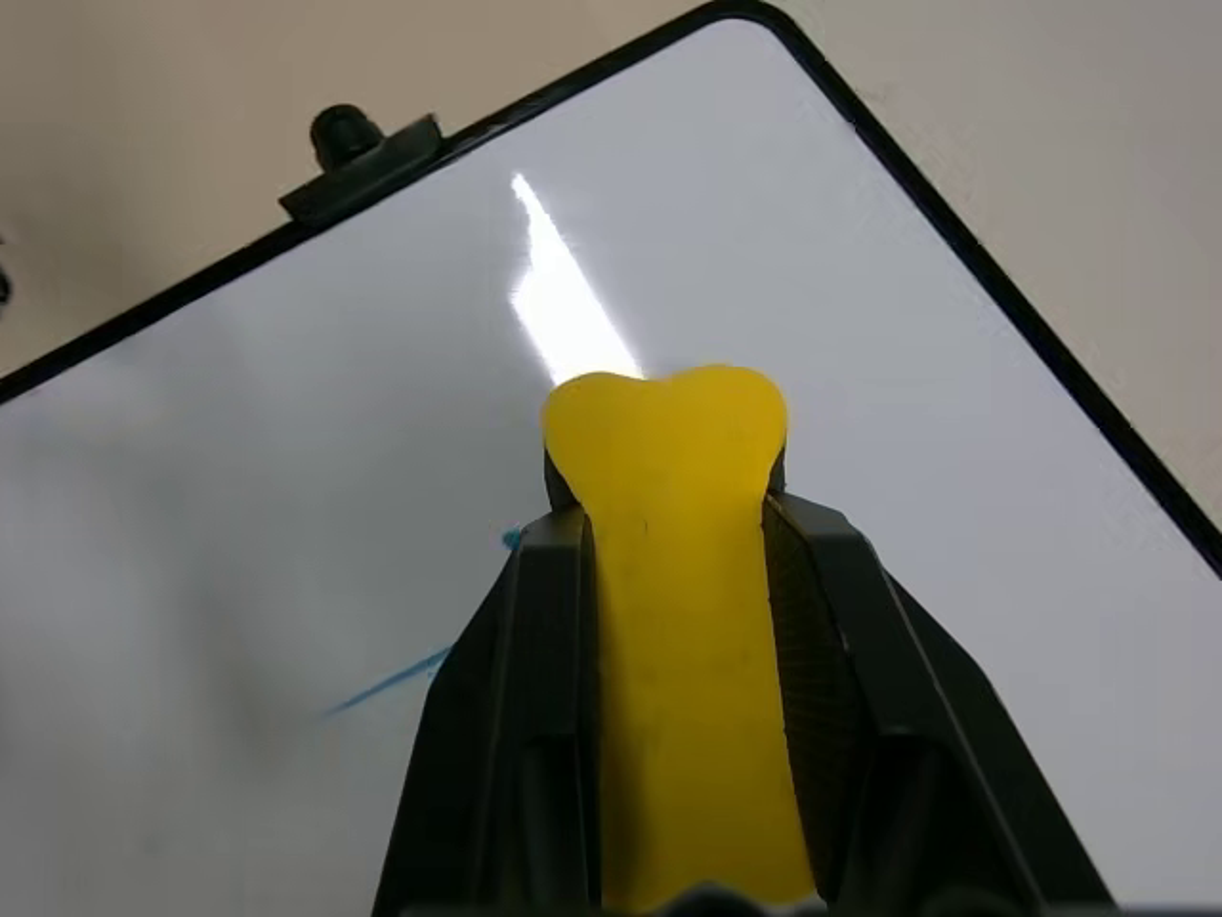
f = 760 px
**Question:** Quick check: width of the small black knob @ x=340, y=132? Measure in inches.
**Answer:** 0.5 in

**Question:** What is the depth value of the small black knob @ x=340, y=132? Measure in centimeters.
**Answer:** 14.0 cm

